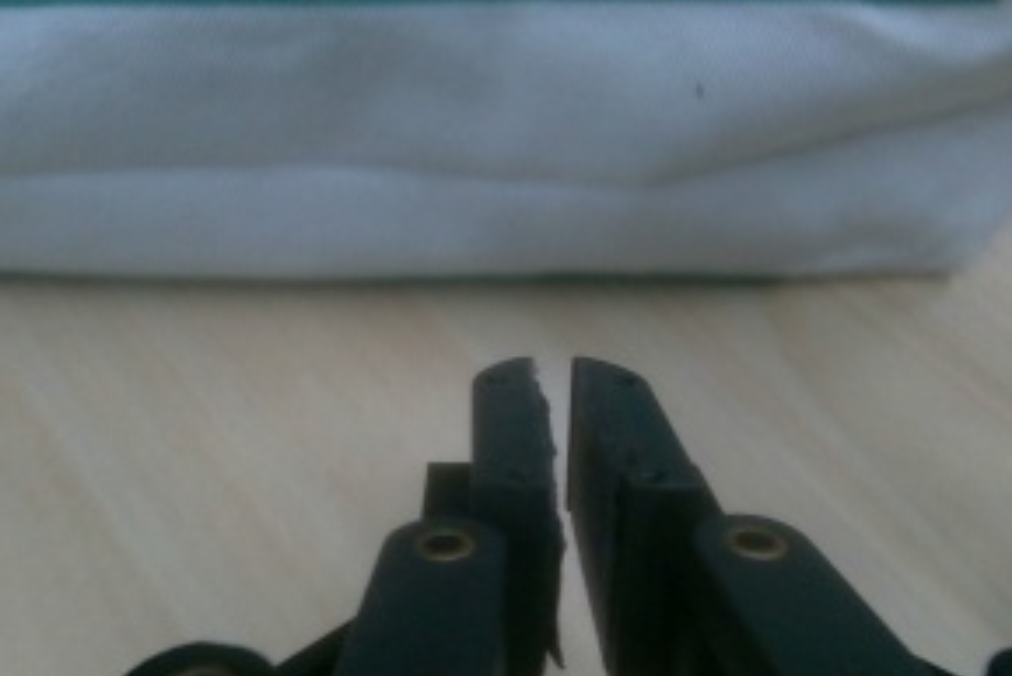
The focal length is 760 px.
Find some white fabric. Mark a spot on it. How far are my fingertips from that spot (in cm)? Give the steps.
Where the fingertips would meet: pixel (541, 412), depth ≈ 11.2 cm
White fabric: pixel (484, 138), depth ≈ 15.1 cm
Ahead = object depth - fingertip depth = 15.1 - 11.2 = 3.9 cm
Right of the fingertips ≈ -0.8 cm
Down from the fingertips ≈ -5.2 cm
Distance = √(ahead² + right² + down²) = √(3.9² + (-0.8)² + (-5.2)²) = 6.5 cm
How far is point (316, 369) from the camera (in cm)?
17.1
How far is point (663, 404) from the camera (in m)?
0.164
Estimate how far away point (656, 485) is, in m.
0.075
